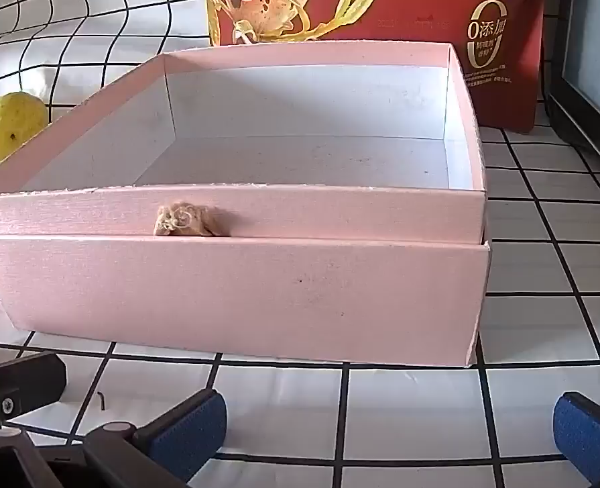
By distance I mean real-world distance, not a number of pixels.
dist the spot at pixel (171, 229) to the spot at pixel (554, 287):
153 millimeters
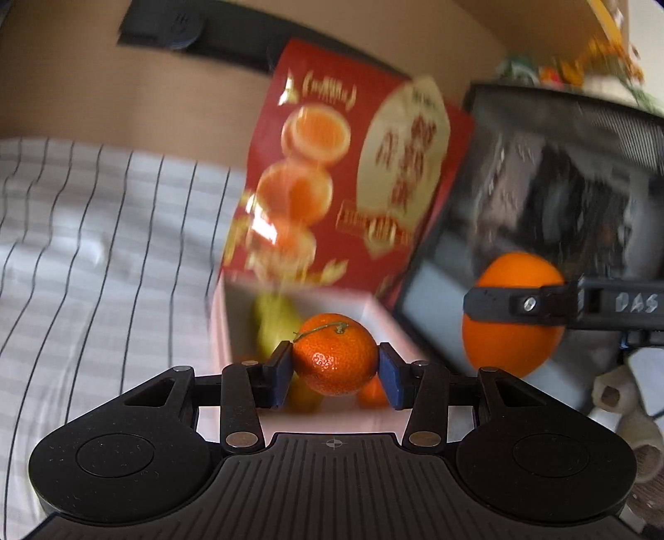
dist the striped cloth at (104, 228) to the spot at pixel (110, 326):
121 millimeters
